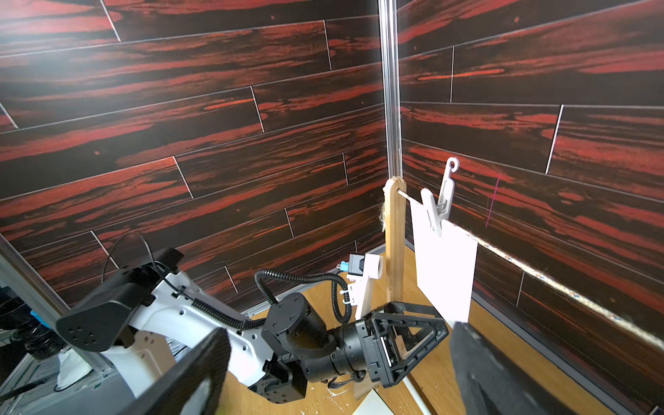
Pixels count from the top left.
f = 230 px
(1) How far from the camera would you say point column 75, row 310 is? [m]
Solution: approx. 0.269 m
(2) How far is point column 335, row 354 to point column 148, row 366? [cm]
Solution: approx. 25.5 cm
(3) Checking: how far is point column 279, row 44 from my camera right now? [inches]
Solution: approx. 23.8 in
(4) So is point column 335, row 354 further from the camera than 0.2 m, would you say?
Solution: yes
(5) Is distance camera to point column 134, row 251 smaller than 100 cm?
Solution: yes
